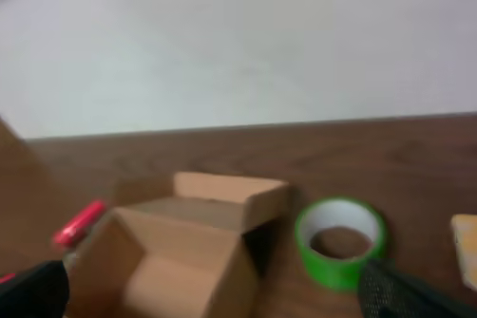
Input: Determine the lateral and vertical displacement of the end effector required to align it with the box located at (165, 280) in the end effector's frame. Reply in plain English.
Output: Go 0.062m to the left and 0.240m down.
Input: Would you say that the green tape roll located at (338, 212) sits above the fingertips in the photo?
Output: Yes.
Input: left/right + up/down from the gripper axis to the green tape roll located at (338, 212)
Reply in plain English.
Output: Go 0.151m to the right and 0.126m down.
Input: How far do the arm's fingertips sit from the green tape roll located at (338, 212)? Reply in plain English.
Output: It measures 0.310m.
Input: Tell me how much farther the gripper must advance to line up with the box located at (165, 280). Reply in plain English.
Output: 0.246m in the pointing direction.
